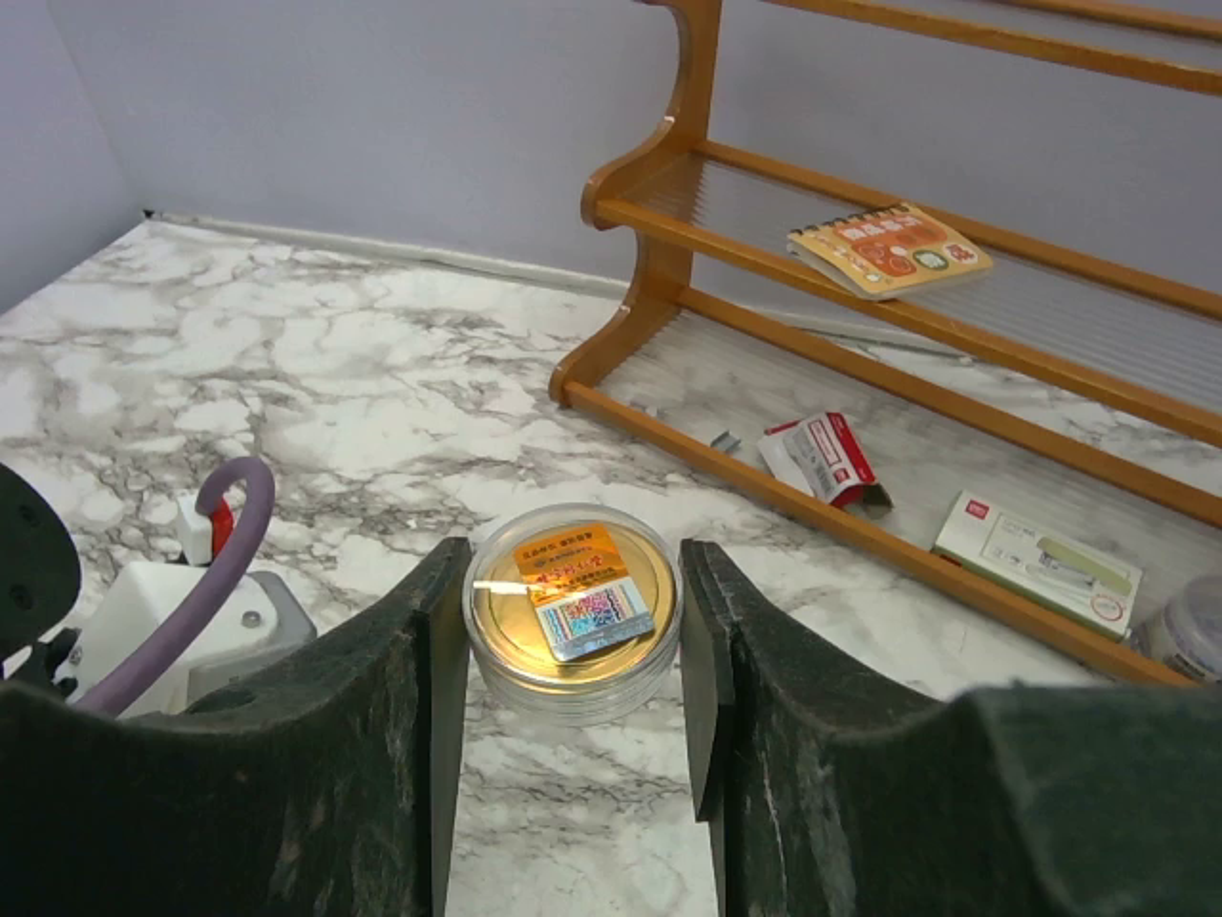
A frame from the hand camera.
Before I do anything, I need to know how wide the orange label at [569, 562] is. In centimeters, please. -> 1.8cm
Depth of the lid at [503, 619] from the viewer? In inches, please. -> 5.1in
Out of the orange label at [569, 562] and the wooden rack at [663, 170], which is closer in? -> the orange label
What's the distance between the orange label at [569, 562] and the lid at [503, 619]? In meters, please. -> 0.016m
